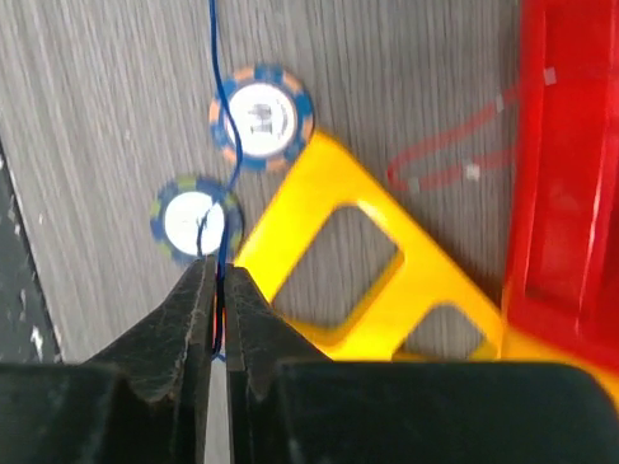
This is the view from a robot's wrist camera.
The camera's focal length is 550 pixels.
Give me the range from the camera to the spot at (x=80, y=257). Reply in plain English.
Somewhere near 9.3 in.
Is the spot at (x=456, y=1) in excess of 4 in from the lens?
yes
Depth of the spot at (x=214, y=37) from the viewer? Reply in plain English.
Around 7.6 in.
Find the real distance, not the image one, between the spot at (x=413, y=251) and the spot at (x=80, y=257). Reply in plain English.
I get 5.6 in.
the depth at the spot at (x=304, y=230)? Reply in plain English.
That's 8.3 in.
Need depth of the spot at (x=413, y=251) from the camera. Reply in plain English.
8.4 in or so.
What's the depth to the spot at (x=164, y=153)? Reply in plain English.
Roughly 8.6 in from the viewpoint.
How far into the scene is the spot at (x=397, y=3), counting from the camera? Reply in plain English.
I'd say 7.7 in.
